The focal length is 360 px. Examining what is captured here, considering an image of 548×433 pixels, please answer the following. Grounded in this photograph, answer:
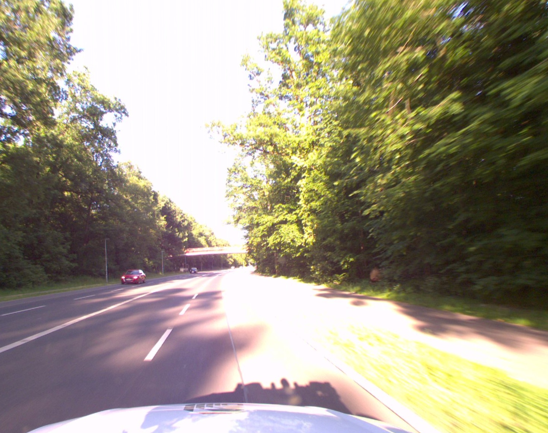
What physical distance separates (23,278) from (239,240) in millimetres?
52714

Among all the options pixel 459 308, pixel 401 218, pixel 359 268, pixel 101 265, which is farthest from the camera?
pixel 101 265

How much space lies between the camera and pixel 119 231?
139ft

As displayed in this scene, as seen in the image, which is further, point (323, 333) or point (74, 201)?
point (74, 201)

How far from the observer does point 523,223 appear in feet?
34.6

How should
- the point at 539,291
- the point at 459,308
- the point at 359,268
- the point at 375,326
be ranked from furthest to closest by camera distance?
the point at 359,268 → the point at 459,308 → the point at 539,291 → the point at 375,326

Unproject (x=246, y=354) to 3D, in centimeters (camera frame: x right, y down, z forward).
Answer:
(-50, 238, 613)

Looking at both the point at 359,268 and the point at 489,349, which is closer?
the point at 489,349

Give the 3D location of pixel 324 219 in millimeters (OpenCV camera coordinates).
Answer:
(2698, 245, 22062)

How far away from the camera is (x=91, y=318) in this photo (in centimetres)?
987

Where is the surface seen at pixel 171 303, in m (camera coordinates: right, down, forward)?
(-4.36, 3.60, 14.61)

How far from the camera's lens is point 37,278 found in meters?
27.5

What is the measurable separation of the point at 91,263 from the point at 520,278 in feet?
139

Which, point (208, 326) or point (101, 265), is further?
point (101, 265)

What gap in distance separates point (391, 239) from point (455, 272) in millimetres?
2729

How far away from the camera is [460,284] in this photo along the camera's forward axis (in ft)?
48.0

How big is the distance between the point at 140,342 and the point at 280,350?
2808mm

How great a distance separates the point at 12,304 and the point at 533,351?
55.4ft

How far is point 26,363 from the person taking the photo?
16.5 feet

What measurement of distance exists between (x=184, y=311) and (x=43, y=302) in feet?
24.9

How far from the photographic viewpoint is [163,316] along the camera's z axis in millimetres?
10643

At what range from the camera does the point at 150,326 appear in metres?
8.80

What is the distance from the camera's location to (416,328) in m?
8.80
